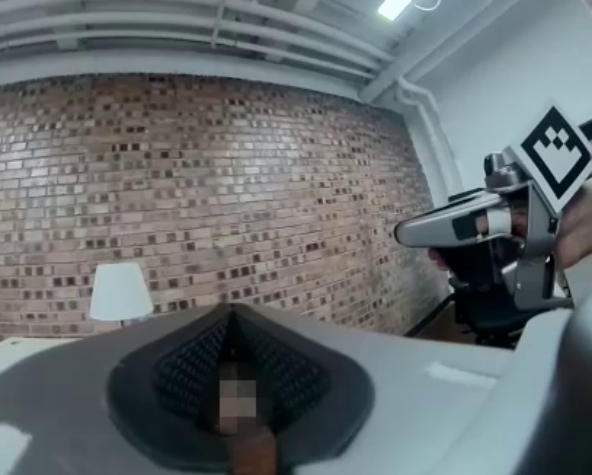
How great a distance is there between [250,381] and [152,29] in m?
1.890

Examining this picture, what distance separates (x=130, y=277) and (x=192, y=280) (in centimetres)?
51.0

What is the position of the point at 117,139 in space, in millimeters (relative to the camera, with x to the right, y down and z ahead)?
(-976, -533, 863)

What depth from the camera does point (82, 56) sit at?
2.253 ft

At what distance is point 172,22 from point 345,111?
1697mm

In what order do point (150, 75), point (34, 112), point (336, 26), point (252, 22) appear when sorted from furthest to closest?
point (336, 26)
point (252, 22)
point (150, 75)
point (34, 112)

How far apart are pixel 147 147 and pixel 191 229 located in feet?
1.789

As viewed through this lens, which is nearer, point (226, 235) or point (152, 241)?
point (152, 241)

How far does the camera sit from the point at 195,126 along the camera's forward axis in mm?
1141

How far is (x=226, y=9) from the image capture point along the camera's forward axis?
0.942m

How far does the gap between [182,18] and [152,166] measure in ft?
3.202

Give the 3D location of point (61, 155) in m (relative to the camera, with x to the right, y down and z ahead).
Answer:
(-1.226, -0.402, 0.677)

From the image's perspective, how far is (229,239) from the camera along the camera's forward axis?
3.918 ft

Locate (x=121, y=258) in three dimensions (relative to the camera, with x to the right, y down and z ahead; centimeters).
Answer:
(-83.5, 14.0, 86.1)

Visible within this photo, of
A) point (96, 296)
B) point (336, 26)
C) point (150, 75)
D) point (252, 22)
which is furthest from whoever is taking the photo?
point (336, 26)

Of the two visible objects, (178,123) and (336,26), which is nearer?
(178,123)

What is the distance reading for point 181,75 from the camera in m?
1.110

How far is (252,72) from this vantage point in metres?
1.441

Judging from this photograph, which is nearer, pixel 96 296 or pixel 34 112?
pixel 96 296

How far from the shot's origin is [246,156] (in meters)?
1.315

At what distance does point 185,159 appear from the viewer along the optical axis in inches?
42.83

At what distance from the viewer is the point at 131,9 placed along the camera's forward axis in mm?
723

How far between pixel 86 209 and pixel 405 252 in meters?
2.471
